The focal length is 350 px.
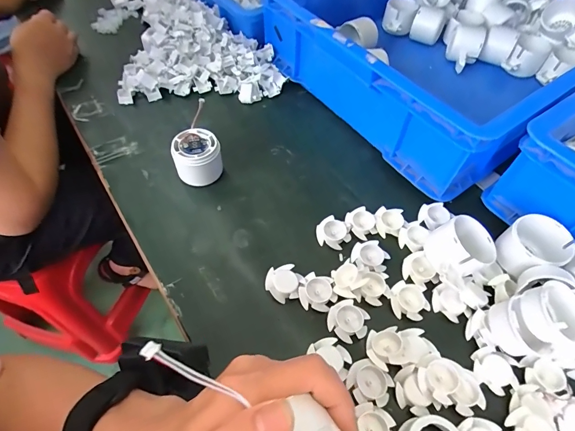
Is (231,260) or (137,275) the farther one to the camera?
(137,275)

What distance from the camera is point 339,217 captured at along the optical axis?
0.421 metres

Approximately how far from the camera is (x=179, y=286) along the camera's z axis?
373 mm

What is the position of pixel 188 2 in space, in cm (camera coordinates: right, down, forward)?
(-17.8, -38.1, 62.2)

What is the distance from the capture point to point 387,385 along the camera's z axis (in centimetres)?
31.5

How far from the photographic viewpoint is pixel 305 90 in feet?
1.895

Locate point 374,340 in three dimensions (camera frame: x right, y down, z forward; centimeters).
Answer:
(8.5, 12.3, 34.1)

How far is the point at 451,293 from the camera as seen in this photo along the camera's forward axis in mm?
370

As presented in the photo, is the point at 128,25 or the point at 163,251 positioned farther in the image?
the point at 128,25

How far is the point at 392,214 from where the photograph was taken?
428mm

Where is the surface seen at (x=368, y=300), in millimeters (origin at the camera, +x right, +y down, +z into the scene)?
(84, 89, 364)

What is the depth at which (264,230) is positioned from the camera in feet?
1.386

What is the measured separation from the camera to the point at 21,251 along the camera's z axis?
61.2cm

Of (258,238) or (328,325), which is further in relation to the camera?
(258,238)

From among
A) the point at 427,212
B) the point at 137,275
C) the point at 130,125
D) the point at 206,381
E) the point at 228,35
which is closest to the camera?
the point at 206,381

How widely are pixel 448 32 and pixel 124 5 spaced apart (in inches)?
24.30

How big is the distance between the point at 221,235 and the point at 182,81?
291 millimetres

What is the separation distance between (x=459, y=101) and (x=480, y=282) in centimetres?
39.9

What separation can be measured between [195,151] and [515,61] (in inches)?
21.79

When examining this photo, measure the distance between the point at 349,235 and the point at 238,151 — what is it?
0.662 feet

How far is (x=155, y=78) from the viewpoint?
0.545 m

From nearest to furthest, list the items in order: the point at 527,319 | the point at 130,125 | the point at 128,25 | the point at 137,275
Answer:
the point at 527,319 < the point at 130,125 < the point at 128,25 < the point at 137,275

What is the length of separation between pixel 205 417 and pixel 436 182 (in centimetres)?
37.8
